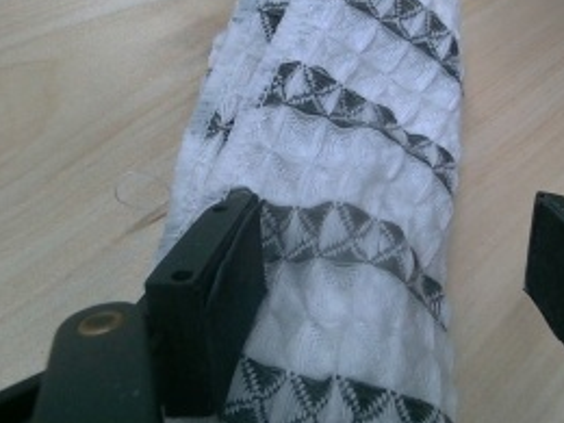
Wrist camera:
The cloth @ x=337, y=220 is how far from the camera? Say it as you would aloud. ten centimetres
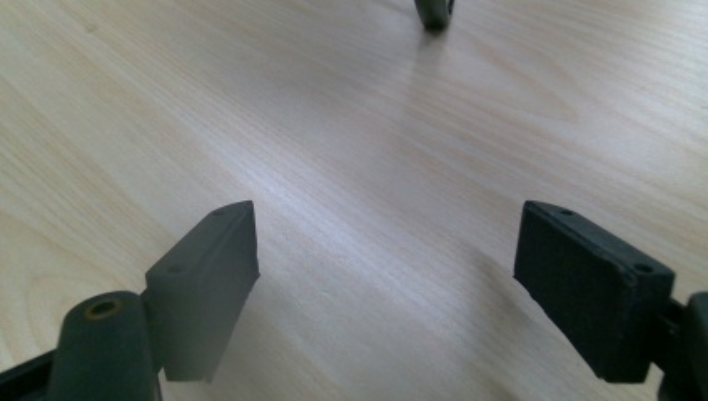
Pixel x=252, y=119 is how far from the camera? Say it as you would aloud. fourteen centimetres
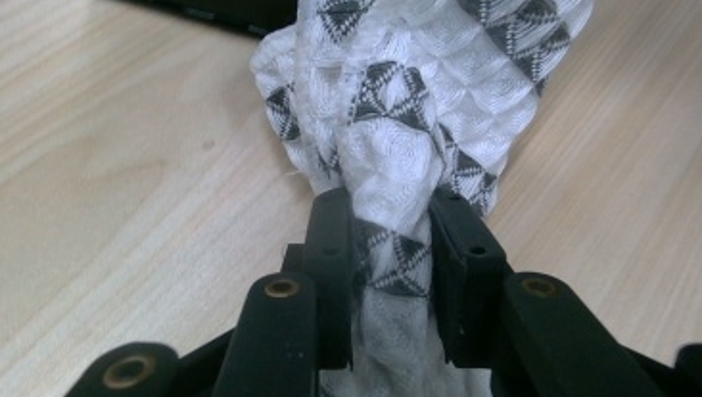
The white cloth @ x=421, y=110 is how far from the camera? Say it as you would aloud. eight centimetres
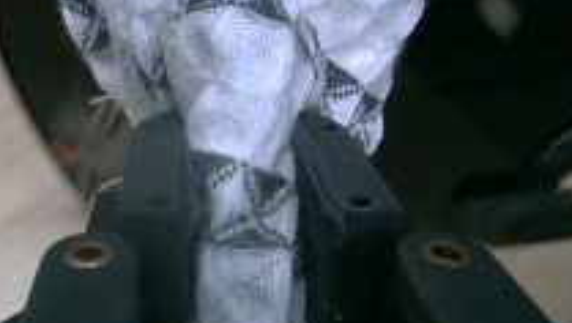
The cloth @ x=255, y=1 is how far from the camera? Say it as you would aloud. eight centimetres
